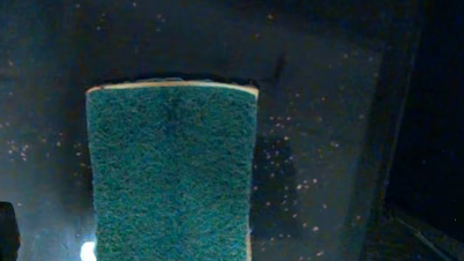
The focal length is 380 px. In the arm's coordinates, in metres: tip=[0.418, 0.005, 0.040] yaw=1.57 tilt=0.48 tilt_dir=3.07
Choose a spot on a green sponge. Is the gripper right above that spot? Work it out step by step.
Green sponge: pixel (171, 187)
Spot straight below the gripper: (186, 192)
Error right in the image ≈ -0.005 m
Error up in the image ≈ 0.001 m
Image right, in the arm's axes = (cos(yaw), sin(yaw)) = (cos(1.57), sin(1.57)) = (0.001, 1.000)
Image up, in the arm's axes = (-sin(yaw), cos(yaw)) = (-1.000, 0.001)
Move = error right * image right + error up * image up = -0.005 * (0.001, 1.000) + 0.001 * (-1.000, 0.001) = (-0.001, -0.005) m
New position = tip + move = (0.418, 0.005) + (-0.001, -0.005) = (0.417, 0.000) m
Length of the move = sqrt((-0.001)^2 + (-0.005)^2) = 0.005 m
Lined up (within 0.02 m)? 0.005 < 0.02, so yes
